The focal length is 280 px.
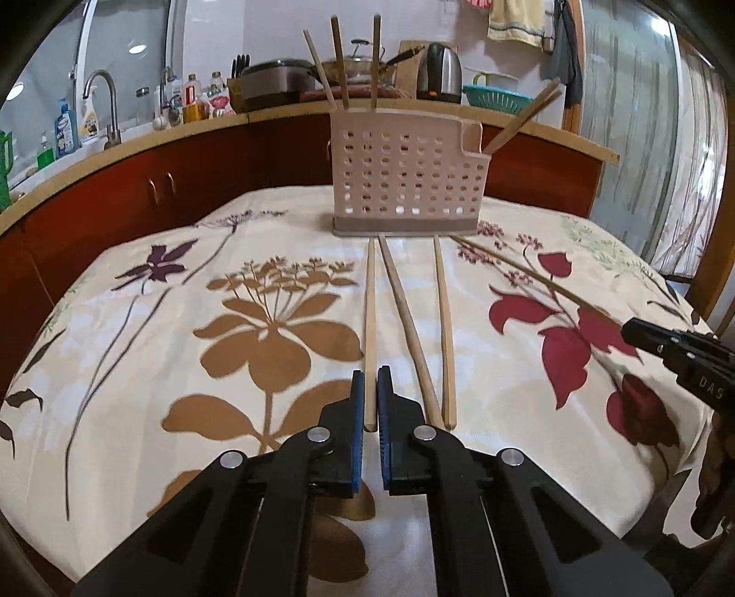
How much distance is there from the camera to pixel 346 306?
220 mm

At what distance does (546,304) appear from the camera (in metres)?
0.228

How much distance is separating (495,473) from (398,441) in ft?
0.104

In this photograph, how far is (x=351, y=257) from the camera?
281 millimetres

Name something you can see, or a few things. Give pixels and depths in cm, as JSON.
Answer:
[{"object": "floral cloth", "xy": [276, 391], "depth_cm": 15.6}, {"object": "perforated plastic holder", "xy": [407, 177], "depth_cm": 27.7}]

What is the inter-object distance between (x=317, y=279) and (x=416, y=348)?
0.114m

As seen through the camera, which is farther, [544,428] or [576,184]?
[576,184]

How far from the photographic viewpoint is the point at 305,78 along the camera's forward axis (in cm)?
80.1

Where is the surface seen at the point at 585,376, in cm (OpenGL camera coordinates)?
(16.2, -5.1, -16.1)

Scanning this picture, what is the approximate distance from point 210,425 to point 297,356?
0.073 meters

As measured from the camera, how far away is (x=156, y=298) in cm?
22.2

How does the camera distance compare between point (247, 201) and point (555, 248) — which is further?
point (247, 201)

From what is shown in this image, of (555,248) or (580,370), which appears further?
(555,248)

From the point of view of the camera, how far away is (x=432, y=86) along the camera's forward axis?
2.077 feet

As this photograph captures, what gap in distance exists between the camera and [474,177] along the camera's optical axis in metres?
0.286

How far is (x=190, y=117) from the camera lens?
31.86 inches

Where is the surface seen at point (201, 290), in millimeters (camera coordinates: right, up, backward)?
(-159, 18, -233)

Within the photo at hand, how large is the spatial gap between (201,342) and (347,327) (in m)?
0.112
